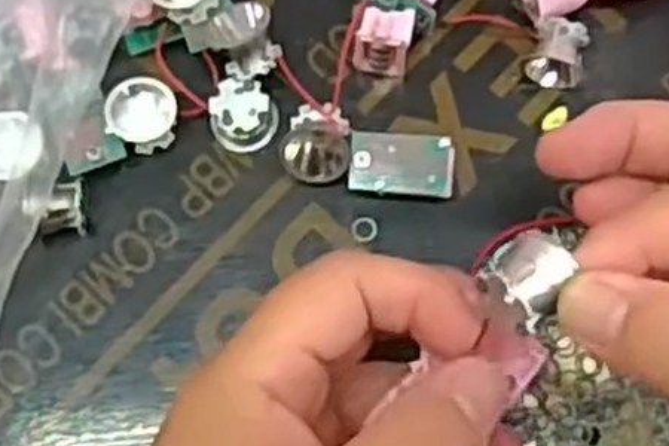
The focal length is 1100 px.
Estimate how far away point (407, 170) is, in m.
0.360
